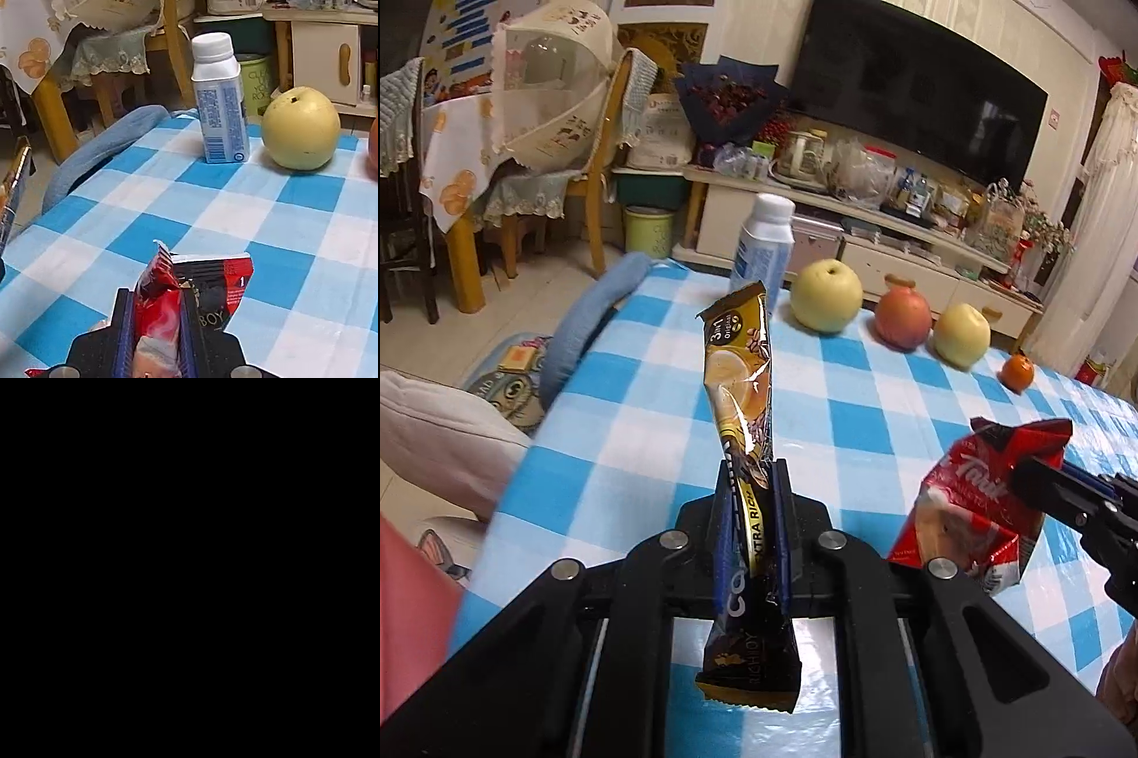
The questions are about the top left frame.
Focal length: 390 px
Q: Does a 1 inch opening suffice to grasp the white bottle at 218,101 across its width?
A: no
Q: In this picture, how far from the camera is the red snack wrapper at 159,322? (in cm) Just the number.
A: 12.2
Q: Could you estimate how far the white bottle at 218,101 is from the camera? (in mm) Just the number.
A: 379
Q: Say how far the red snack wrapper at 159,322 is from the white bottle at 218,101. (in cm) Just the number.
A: 29.8
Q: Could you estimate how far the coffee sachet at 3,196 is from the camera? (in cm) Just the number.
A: 20.8
